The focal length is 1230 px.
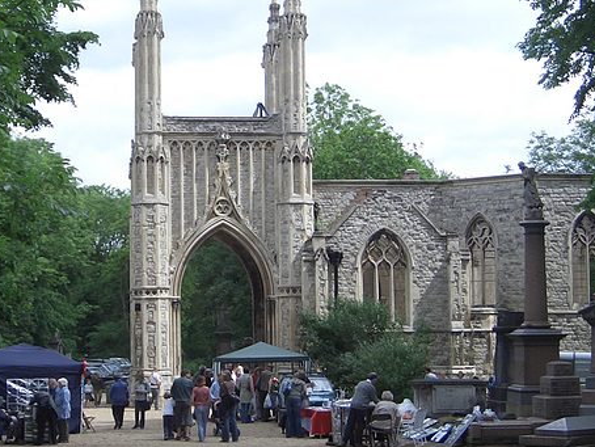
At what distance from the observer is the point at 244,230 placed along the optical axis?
130 feet

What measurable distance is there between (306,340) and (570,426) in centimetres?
1636

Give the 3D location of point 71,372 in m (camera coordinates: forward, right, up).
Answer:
(25.00, -4.59, -3.03)

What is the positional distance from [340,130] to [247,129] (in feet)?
63.9

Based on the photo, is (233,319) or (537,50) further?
(233,319)

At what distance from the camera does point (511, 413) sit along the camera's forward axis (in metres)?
21.8

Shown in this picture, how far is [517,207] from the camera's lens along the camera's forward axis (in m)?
38.3

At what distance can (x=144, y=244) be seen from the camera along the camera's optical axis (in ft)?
126

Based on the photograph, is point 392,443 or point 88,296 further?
point 88,296

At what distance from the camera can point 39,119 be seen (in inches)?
1037

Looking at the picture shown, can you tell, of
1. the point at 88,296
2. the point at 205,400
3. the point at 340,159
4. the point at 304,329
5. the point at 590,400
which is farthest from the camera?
the point at 88,296

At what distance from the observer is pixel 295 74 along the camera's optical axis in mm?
39464

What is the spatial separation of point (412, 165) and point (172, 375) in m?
22.9

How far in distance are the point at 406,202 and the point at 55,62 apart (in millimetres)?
15628

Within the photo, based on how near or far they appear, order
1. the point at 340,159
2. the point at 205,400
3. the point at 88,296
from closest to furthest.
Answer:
1. the point at 205,400
2. the point at 340,159
3. the point at 88,296

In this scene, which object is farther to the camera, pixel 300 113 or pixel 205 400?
pixel 300 113

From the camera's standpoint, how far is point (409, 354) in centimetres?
2809

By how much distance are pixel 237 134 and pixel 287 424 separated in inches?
682

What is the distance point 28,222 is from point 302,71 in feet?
77.9

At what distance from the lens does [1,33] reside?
14.3m

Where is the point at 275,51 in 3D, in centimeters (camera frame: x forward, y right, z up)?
(4257, -75, 596)

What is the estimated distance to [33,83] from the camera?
88.7 ft

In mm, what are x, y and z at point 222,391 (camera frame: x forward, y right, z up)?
(23226, -1424, -3170)
